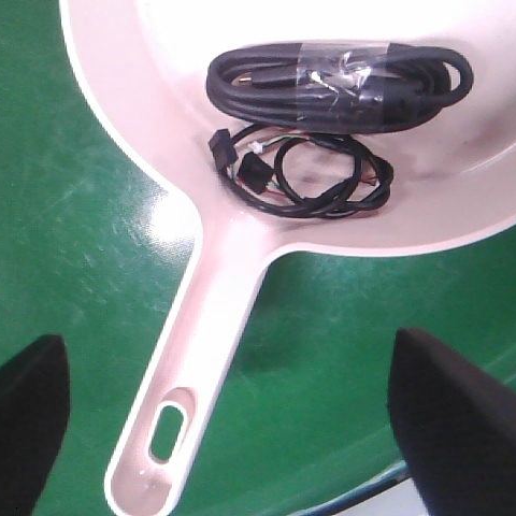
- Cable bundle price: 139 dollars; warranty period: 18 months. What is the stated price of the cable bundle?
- The stated price of the cable bundle is 139 dollars.
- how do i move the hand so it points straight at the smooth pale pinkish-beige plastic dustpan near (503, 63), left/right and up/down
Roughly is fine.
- 0.11 m to the right, 0.06 m up
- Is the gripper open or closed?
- It is open.
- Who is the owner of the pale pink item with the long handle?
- The photo does not show who owns it, so this cannot be determined.
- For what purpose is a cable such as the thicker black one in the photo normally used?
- It is normally used to carry electrical power or data between devices.
